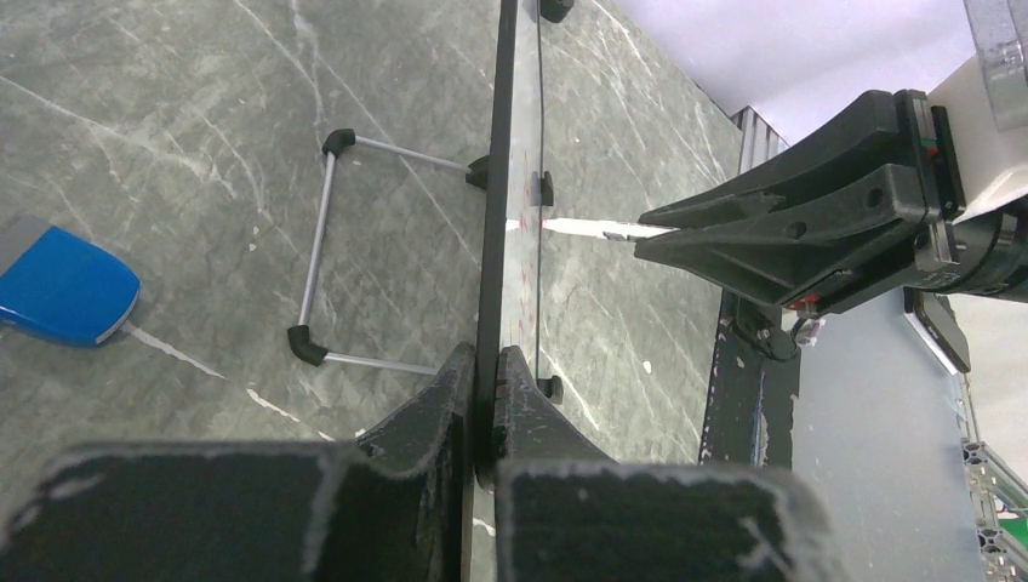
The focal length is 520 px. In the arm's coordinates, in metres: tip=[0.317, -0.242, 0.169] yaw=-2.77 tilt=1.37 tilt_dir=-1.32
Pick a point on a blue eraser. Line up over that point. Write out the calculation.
Blue eraser: pixel (69, 287)
Spot straight below the gripper: (335, 440)
Gap right in the image ≈ -0.127 m
Gap up in the image ≈ 0.047 m
Image right, in the arm's axes = (cos(yaw), sin(yaw)) = (cos(-2.77), sin(-2.77)) = (-0.932, -0.363)
Image up, in the arm's axes = (-sin(yaw), cos(yaw)) = (0.363, -0.932)
Move = gap right · image right + gap up · image up = -0.127 · (-0.932, -0.363) + 0.047 · (0.363, -0.932) = (0.135, 0.002) m
New position = tip + move = (0.317, -0.242) + (0.135, 0.002) = (0.452, -0.240) m
Length of the move = √(0.135² + 0.002²) = 0.135 m
Already lined up (within 0.02 m)? 0.135 ≥ 0.02, so no
